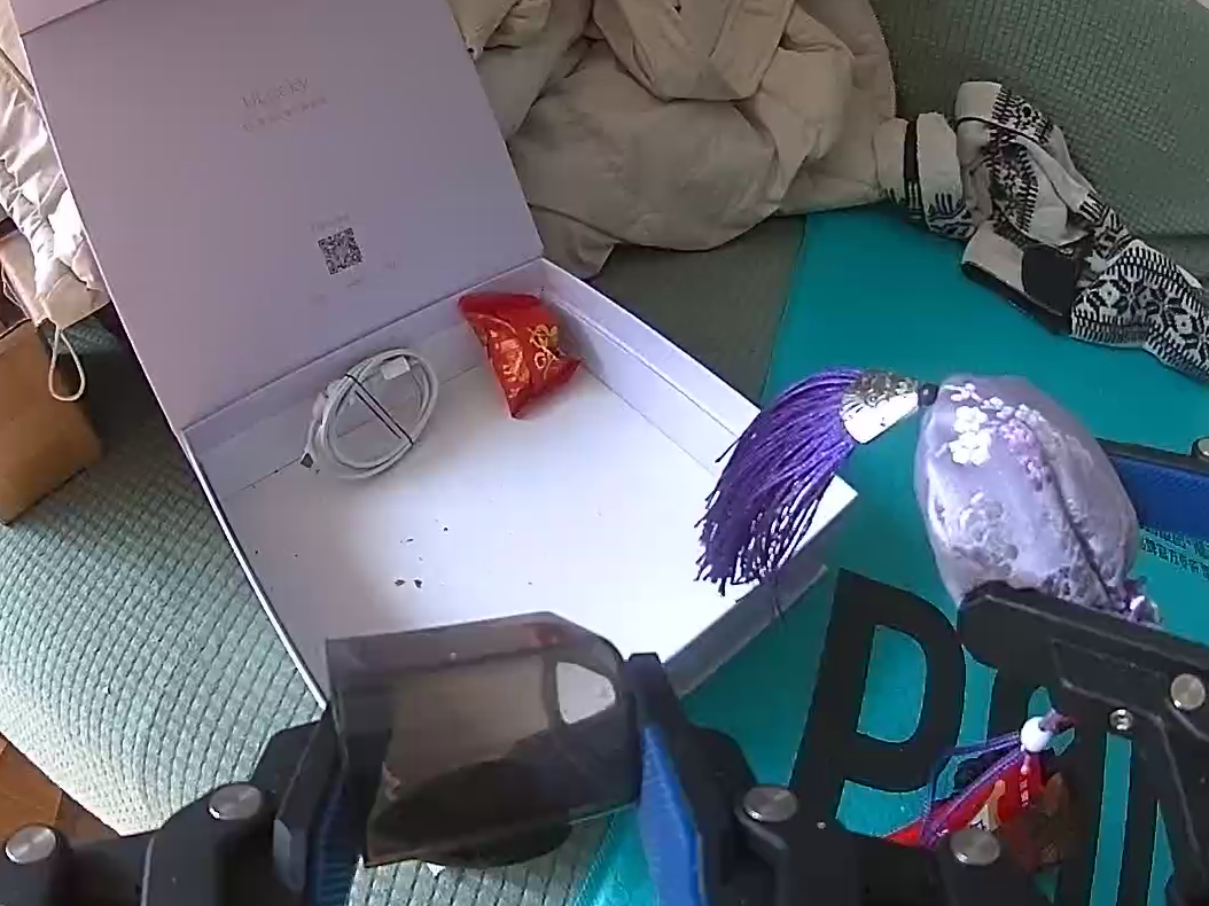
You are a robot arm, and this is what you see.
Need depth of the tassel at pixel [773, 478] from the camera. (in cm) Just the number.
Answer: 17.4
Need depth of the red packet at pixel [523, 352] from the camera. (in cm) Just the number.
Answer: 44.5
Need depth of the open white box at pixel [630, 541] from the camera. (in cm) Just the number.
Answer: 39.7
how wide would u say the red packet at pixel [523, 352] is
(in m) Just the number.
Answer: 0.053
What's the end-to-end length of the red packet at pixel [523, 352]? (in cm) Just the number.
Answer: 7.5
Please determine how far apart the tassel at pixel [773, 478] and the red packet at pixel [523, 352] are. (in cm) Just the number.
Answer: 28.8
